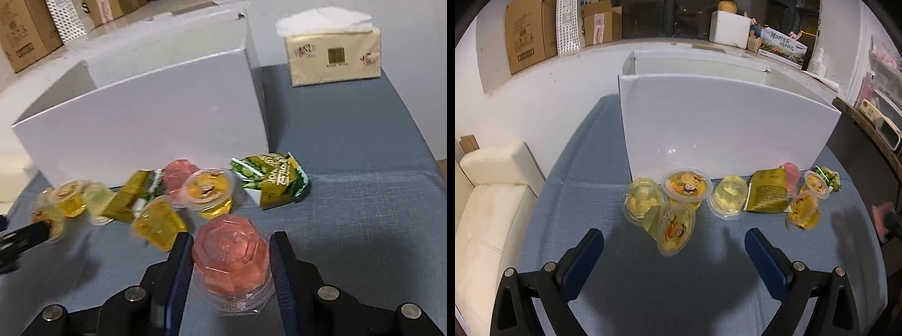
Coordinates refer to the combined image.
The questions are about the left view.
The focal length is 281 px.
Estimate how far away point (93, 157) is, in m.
0.28
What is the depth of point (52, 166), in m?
0.29
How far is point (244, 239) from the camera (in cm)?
10.7
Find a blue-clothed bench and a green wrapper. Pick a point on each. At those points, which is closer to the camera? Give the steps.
Blue-clothed bench: at (370, 240), depth ≈ 18.7 cm
Green wrapper: at (272, 179), depth ≈ 21.5 cm
Depths: 18.7 < 21.5
Closer: blue-clothed bench
